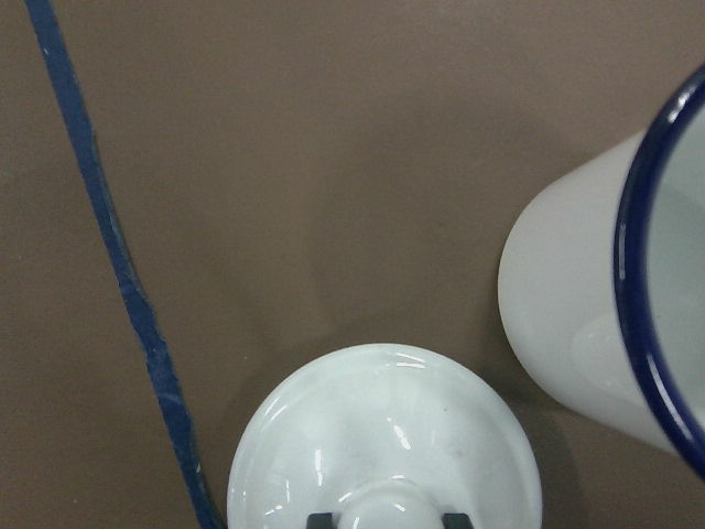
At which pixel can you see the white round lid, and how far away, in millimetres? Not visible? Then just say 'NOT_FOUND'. (x=386, y=442), 173 millimetres
